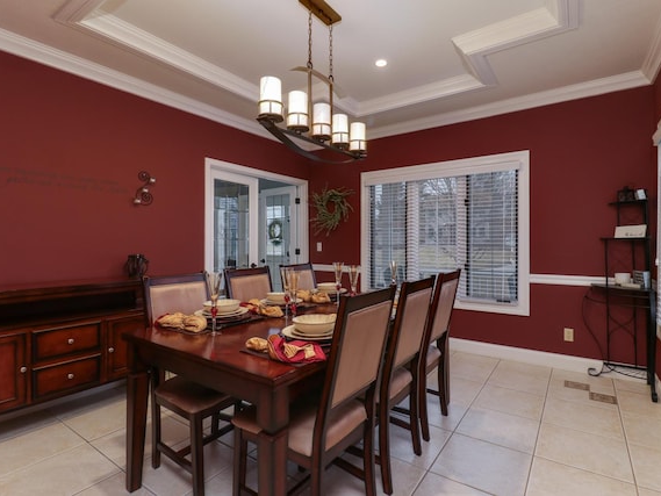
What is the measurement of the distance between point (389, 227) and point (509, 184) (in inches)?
58.6

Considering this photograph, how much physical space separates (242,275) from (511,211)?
2819 mm

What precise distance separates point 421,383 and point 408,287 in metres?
0.78

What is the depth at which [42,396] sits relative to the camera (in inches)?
97.4

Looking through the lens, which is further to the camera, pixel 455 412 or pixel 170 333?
pixel 455 412

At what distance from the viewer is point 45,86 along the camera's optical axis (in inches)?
114

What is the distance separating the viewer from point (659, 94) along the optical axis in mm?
2908

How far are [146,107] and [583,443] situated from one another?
14.4 feet

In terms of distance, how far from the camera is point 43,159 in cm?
288

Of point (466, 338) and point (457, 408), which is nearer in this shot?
point (457, 408)

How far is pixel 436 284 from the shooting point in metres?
2.29

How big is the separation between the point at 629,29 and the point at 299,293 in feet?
9.93

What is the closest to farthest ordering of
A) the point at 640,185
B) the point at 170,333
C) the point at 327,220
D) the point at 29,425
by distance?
the point at 170,333, the point at 29,425, the point at 640,185, the point at 327,220

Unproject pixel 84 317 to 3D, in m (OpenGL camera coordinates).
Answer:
(-1.76, -0.50, -2.67)

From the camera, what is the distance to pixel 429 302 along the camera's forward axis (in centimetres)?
204

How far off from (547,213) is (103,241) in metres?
4.15

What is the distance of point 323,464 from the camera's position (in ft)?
4.61

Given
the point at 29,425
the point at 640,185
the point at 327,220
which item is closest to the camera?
the point at 29,425

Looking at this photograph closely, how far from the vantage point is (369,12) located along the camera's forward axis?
2496 mm

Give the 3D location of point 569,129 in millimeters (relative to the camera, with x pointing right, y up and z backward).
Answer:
(2316, 1145, -3448)

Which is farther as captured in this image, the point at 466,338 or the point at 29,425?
the point at 466,338

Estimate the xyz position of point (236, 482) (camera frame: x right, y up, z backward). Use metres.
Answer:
(-0.42, -1.04, -1.63)

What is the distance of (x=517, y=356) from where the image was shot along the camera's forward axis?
3735 millimetres
